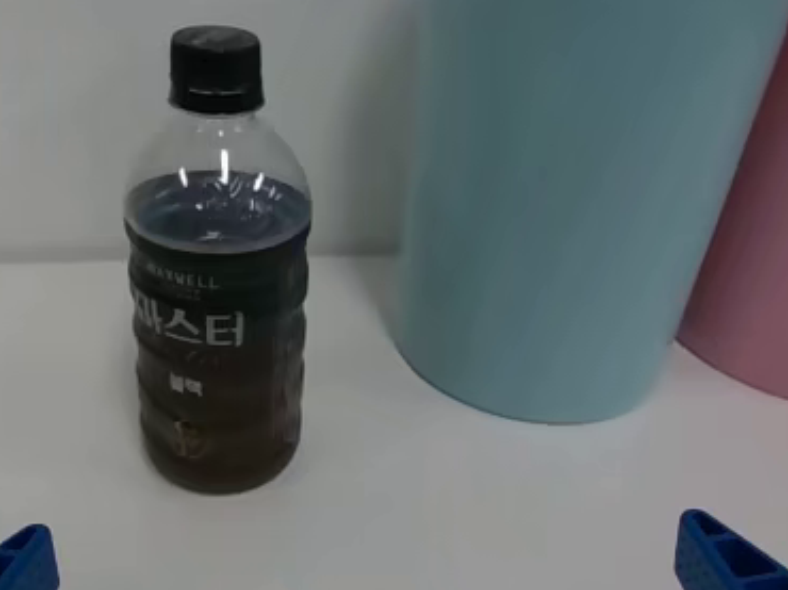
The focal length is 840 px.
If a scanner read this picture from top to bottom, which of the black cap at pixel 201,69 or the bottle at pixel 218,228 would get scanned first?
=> the black cap
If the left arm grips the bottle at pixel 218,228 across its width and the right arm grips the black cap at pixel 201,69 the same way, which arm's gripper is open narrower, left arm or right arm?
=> right arm
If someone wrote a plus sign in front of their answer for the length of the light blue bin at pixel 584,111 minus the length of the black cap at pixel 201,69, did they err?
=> no
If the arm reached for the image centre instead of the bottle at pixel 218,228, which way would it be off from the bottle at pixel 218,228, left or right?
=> right
